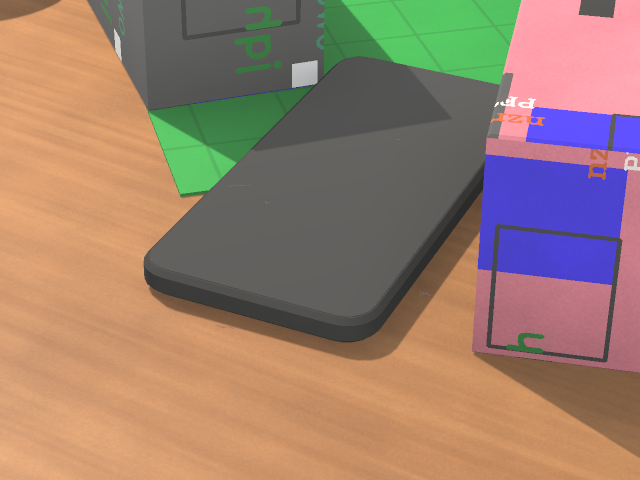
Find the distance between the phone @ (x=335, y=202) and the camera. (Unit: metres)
0.498 meters.
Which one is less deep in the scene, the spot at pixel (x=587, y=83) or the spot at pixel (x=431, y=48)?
The spot at pixel (x=587, y=83).
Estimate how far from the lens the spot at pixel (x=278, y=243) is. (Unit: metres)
0.479 meters.
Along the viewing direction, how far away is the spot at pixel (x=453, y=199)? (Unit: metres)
0.500 meters.
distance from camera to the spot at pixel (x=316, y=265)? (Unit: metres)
0.470 meters.
